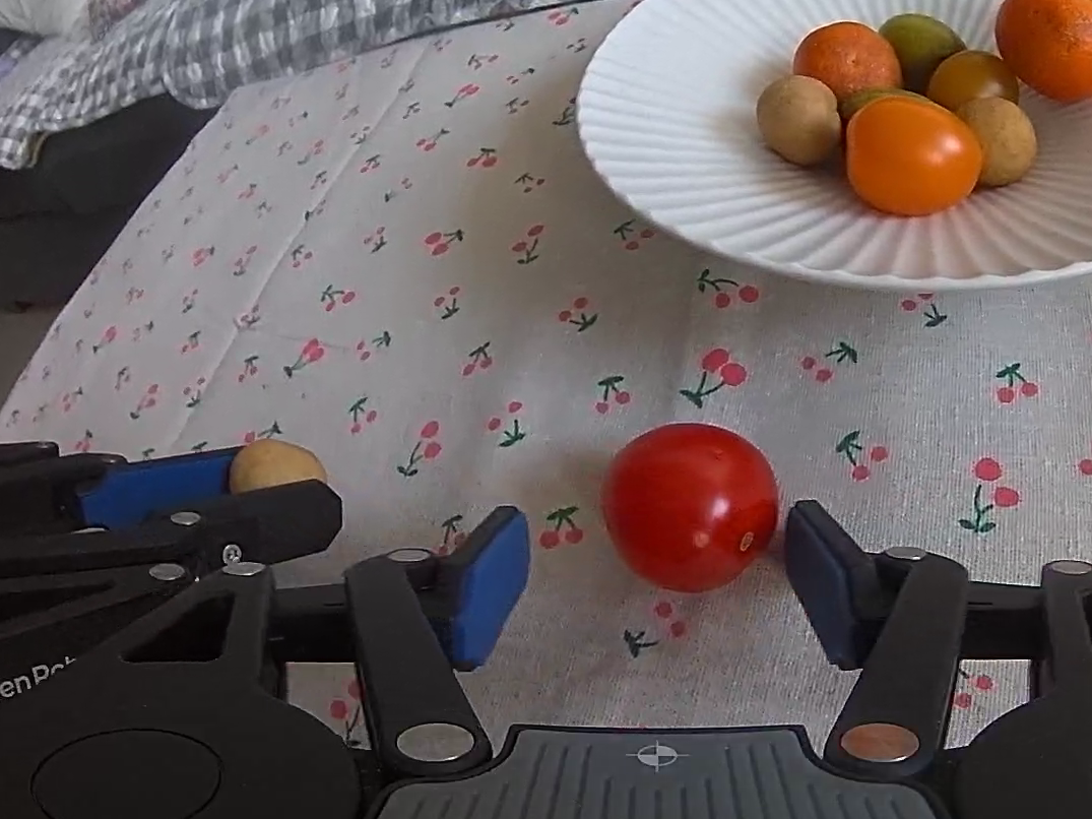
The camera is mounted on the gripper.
- For the red tomato seen at x=689, y=496 and the largest orange seen at x=1062, y=37, whose distance to the camera is larger?
(1) the largest orange
(2) the red tomato
- (1) the largest orange
- width of the red tomato seen at x=689, y=496?
(1) 6.8 cm
(2) 24.4 cm
(3) 3.6 cm
(4) 12.8 cm
- (3) 3.6 cm
- Distance, the red tomato seen at x=689, y=496 to the largest orange seen at x=1062, y=37?
(1) 8.4 cm
(2) 17.1 cm
- (2) 17.1 cm
